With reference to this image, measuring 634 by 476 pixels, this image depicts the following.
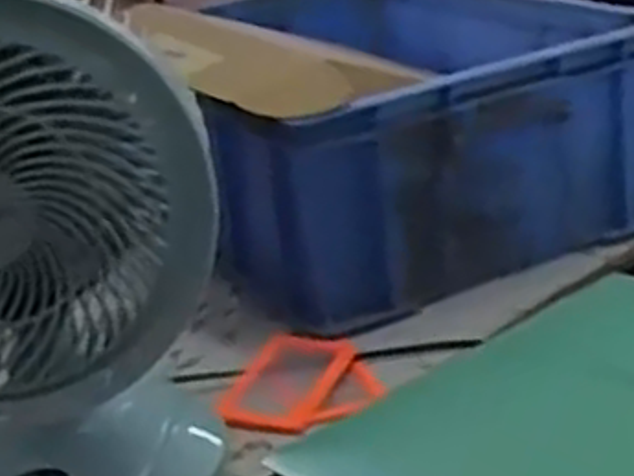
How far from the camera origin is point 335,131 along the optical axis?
0.881 metres

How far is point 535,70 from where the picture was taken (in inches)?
36.36

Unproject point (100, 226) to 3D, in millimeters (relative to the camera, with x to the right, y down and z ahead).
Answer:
(-106, -5, 634)

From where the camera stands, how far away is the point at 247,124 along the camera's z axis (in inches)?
35.48

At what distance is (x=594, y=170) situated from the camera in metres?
0.977

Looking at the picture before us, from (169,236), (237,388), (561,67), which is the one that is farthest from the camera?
(561,67)

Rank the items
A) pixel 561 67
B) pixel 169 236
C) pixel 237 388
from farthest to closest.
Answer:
pixel 561 67 → pixel 237 388 → pixel 169 236

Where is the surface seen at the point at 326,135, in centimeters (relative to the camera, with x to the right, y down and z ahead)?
(0.6, -7.0, 87.9)

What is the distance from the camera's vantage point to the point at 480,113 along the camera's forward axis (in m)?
0.910

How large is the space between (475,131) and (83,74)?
359 millimetres

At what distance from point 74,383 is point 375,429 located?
175 mm

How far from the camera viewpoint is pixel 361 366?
0.866m

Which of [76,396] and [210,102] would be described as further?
[210,102]

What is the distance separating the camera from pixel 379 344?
34.87 inches

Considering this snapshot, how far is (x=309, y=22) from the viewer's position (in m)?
1.281

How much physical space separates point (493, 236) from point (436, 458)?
0.839 feet

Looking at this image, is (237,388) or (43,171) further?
(237,388)

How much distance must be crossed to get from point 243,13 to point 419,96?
0.355 m

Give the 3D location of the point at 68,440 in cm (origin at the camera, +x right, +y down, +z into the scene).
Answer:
(-13.2, 10.7, 69.6)

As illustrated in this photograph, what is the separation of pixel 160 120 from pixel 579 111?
0.422 m

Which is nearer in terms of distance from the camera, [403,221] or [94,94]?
[94,94]

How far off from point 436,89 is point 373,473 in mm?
288

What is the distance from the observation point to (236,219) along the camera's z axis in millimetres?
964
